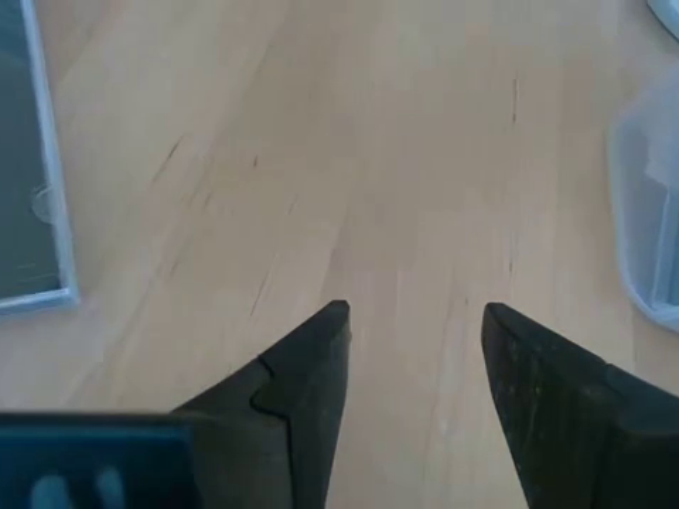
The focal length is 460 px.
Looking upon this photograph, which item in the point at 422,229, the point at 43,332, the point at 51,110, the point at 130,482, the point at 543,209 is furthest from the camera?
the point at 543,209

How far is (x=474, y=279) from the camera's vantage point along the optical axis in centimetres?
16.9

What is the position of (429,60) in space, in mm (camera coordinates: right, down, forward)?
(41, -88, 204)

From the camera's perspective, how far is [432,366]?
0.490ft

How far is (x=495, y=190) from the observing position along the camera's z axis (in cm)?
19.0

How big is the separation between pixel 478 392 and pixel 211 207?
0.107m

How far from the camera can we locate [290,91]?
0.554 feet

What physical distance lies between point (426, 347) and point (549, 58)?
18.7 cm

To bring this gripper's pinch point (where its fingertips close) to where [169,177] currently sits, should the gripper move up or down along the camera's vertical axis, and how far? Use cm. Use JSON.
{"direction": "up", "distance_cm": 4.1}

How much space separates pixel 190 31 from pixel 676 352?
243 mm

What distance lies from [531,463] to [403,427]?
0.216 ft

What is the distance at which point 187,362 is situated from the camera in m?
0.124

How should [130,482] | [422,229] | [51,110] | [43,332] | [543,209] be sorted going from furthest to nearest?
[543,209], [422,229], [51,110], [43,332], [130,482]

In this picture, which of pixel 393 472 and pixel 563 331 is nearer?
pixel 393 472

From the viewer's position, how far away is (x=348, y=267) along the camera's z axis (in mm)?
152

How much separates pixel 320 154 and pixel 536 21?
0.176 m

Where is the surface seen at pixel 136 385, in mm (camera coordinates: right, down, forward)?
(-50, 33, 118)

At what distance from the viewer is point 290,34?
179 mm

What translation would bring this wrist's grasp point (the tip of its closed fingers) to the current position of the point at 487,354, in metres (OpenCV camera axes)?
(0.013, 0.003, -0.011)

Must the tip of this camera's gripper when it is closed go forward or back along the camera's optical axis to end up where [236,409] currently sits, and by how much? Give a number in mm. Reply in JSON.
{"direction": "back", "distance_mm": 48}

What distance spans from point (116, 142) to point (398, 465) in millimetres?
127

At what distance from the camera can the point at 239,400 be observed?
0.205 ft

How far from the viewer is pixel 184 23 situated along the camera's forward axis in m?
0.163

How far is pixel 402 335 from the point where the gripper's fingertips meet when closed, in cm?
4.3

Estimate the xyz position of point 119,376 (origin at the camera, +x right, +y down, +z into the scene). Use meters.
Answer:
(-0.054, 0.030, 0.117)

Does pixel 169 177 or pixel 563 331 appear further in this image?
pixel 563 331
